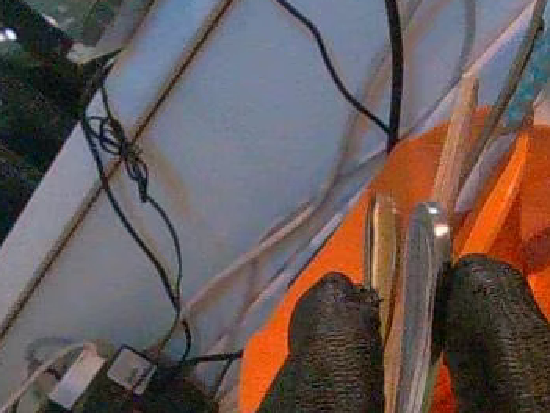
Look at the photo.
estimated 3D distance, the surface at <383, 216> to the surface at <260, 335>: 9 in
the surface at <256, 197> → the surface at <345, 247> length: 6 in
range to the surface at <240, 227>: 20 in
nearer the camera, the surface at <260, 335> or the surface at <68, 152>: The surface at <260, 335>
the surface at <256, 197> camera range: 19 in
